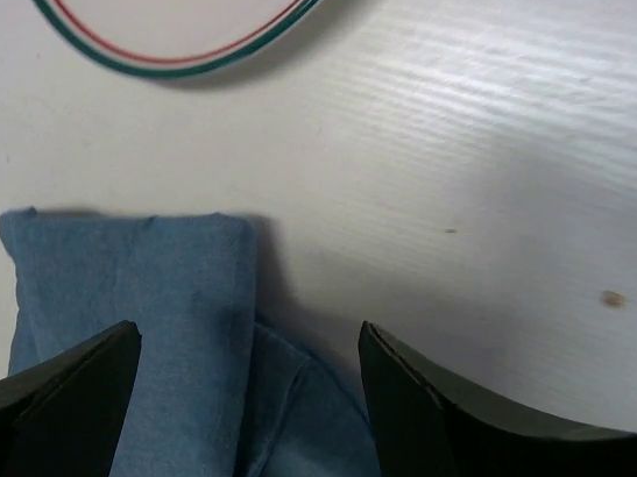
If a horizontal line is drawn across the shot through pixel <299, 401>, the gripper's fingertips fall above it.
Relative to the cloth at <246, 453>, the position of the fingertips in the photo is higher.
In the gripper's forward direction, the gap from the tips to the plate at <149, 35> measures 4.8 inches.
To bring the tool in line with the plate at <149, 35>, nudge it left.
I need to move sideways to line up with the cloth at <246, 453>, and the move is 0.1 inches left.
